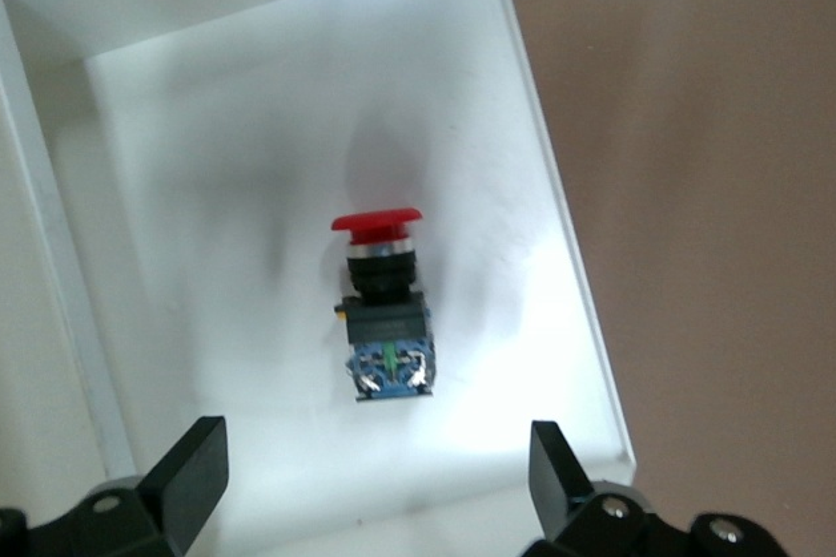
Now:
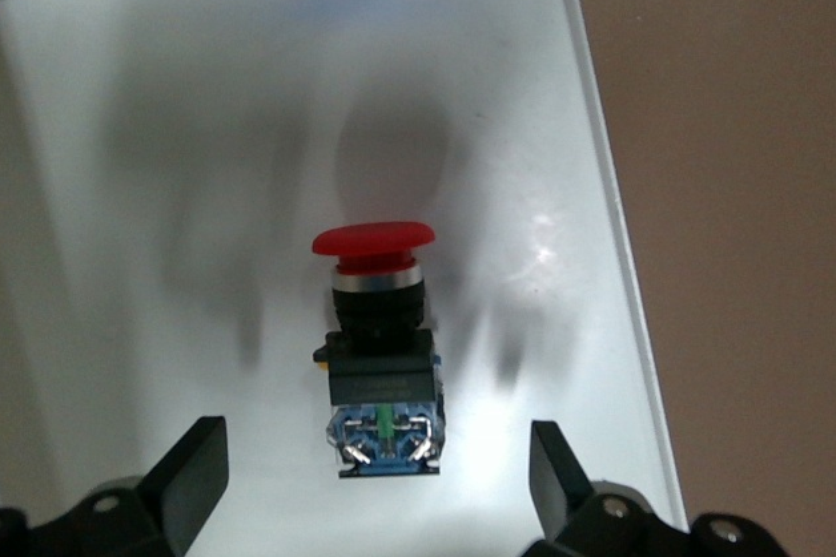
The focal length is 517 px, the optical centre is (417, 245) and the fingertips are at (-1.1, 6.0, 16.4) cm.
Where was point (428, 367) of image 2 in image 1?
[420, 312]
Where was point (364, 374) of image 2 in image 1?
[372, 319]
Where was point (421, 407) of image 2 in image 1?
[416, 343]
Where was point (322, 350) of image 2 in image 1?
[340, 305]
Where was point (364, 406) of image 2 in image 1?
[373, 344]
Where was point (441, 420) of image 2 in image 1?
[432, 353]
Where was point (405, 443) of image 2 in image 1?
[405, 372]
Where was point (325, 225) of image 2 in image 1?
[339, 214]
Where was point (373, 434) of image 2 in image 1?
[381, 366]
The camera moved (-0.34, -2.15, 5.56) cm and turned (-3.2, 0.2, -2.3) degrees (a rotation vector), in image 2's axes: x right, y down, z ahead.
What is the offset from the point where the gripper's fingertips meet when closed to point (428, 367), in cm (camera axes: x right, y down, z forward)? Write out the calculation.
Match in image 1: (420, 312)
Lens distortion: small
With the camera's turn undone = (420, 312) rotated by (3.2, -0.2, 2.3) degrees = (416, 283)
Parallax in y = 283 − 367 = -84 px
Pixels from centre = 283 − 245 = 38 px
Depth = (focal length × move down − pixels from centre × move ahead) ÷ parallax = (517 × (-2.15) − 38 × 5.56) ÷ (-84) = (-1111.55 − 211.28) ÷ (-84) = -1322.83 ÷ (-84) = 15.7 cm
Right of the camera = (x − centre x) × depth ÷ focal length = (428 − 417) × 15.7 ÷ 517 = 0.3 cm
Down from the camera = (y − centre y) × depth ÷ focal length = (367 − 245) × 15.7 ÷ 517 = 3.7 cm
Offset = (right, down, depth) − fingertips = (0.3, 3.7, 15.7) − (-1.1, 6.0, 16.4) = (1.4, -2.3, -0.7) cm
Between the fingers? no
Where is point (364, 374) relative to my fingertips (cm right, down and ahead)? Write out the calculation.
Match in image 1: (372, 319)
Lens distortion: small
With the camera's turn undone = (372, 319) rotated by (3.2, -0.2, 2.3) degrees = (368, 288)
Parallax in y = 288 − 374 = -86 px
Pixels from centre = 288 − 245 = 43 px
Depth = (focal length × move down − pixels from centre × move ahead) ÷ parallax = (517 × (-2.15) − 43 × 5.56) ÷ (-86) = (-1111.55 − 239.08) ÷ (-86) = -1350.63 ÷ (-86) = 15.7 cm
Right of the camera = (x − centre x) × depth ÷ focal length = (364 − 417) × 15.7 ÷ 517 = -1.6 cm
Down from the camera = (y − centre y) × depth ÷ focal length = (374 − 245) × 15.7 ÷ 517 = 3.9 cm
Offset = (right, down, depth) − fingertips = (-1.6, 3.9, 15.7) − (-1.1, 6.0, 16.4) = (-0.5, -2.1, -0.7) cm
Between the fingers? no
